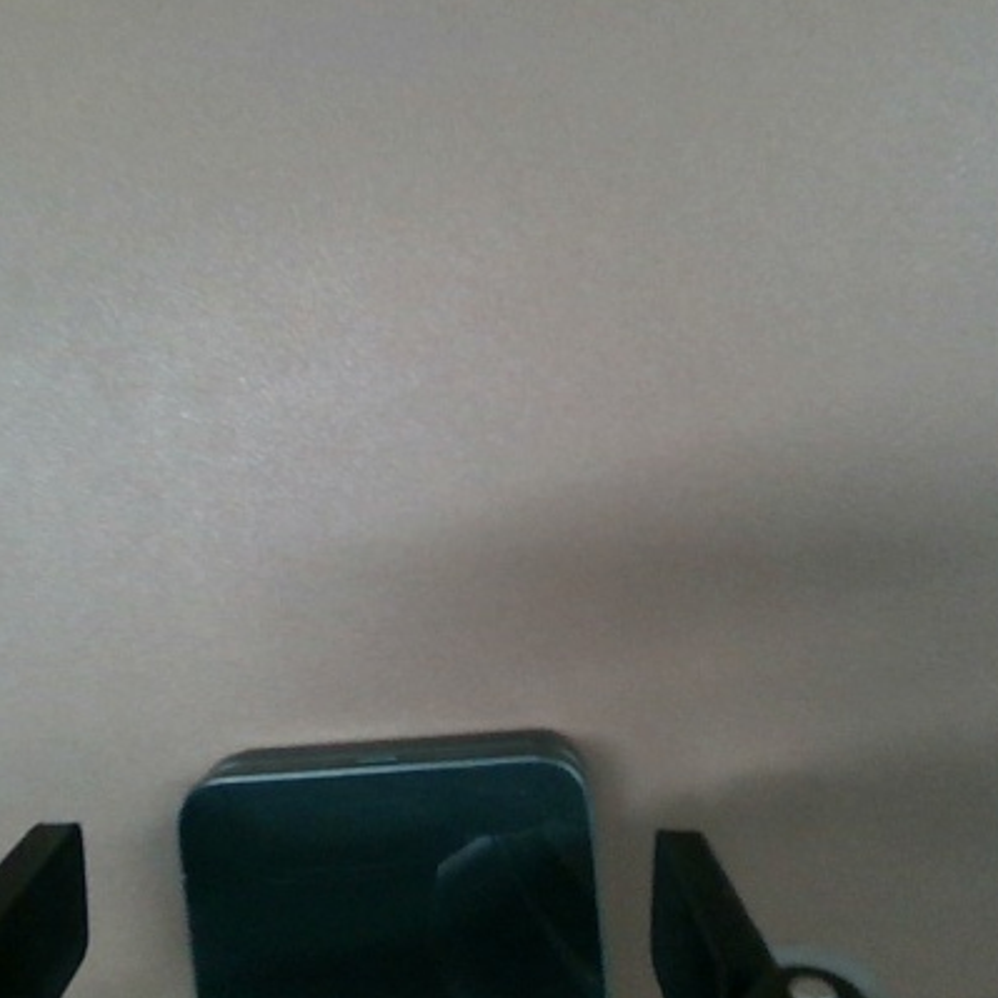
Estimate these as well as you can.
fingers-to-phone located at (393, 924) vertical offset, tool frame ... down by 15 mm
